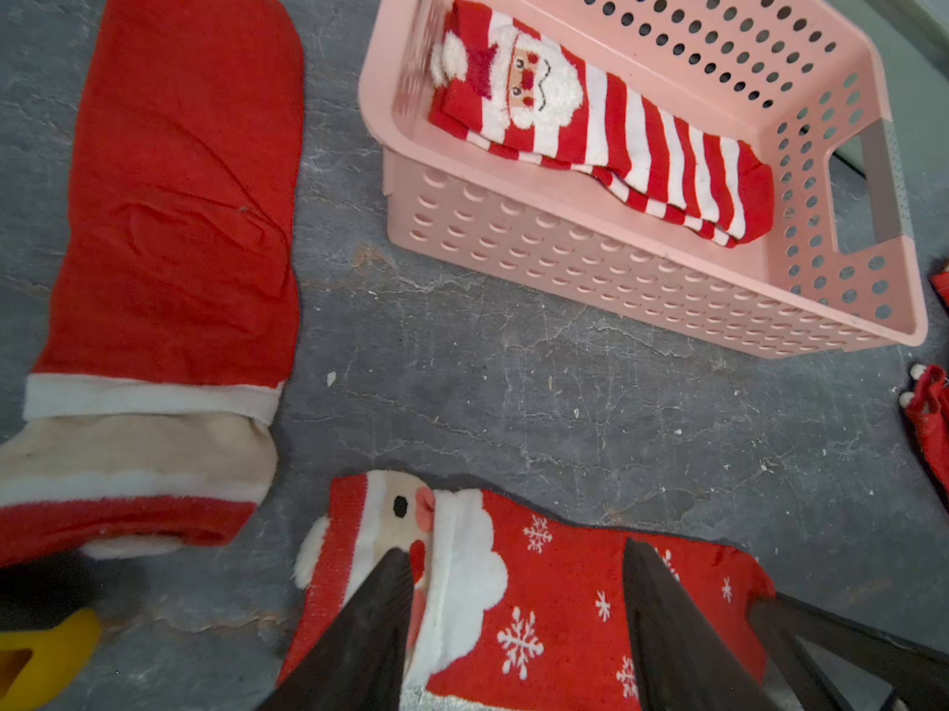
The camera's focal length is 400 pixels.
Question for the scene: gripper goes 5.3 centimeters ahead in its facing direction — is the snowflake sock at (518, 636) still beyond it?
no

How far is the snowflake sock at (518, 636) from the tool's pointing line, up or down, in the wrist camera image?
down by 9.2 centimeters

